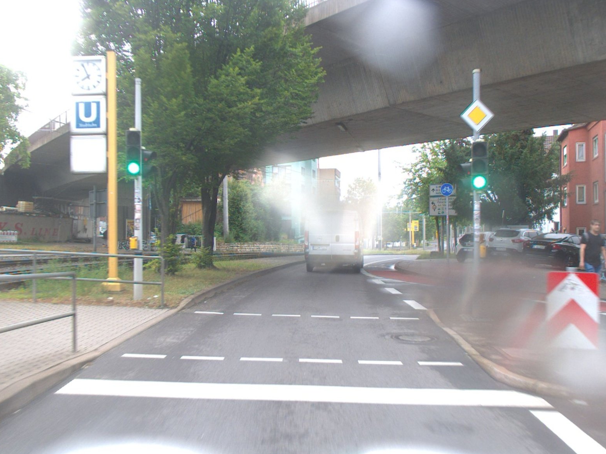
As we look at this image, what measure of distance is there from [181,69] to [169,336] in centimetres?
657

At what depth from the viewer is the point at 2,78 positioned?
37720 millimetres

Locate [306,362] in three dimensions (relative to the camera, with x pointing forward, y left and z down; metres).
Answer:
(7.28, -0.04, 1.50)

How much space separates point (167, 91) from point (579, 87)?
1623 cm

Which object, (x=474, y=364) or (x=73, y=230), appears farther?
(x=73, y=230)

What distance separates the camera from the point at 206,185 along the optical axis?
18219 millimetres

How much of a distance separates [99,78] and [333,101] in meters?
17.0

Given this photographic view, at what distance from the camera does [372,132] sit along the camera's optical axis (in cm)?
3189

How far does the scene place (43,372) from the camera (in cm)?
604

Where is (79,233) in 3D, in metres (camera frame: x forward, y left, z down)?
(69.45, 24.94, 0.72)

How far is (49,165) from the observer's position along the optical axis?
229 ft

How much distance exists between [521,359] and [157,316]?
6152mm

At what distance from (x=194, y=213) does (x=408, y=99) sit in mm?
53519

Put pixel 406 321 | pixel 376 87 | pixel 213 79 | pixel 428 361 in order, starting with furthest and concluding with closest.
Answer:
pixel 376 87
pixel 213 79
pixel 406 321
pixel 428 361

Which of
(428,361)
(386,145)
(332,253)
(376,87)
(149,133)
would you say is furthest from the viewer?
(386,145)

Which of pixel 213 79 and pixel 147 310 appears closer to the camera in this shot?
pixel 147 310

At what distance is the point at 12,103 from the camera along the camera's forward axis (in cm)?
4009

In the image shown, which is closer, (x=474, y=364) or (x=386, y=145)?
(x=474, y=364)

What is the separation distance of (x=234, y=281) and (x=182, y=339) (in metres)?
8.02

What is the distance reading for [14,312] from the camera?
33.4ft

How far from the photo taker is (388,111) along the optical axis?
2725 centimetres

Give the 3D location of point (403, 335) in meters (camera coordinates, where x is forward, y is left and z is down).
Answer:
(9.26, -1.48, 1.52)

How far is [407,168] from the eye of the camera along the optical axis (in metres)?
48.7
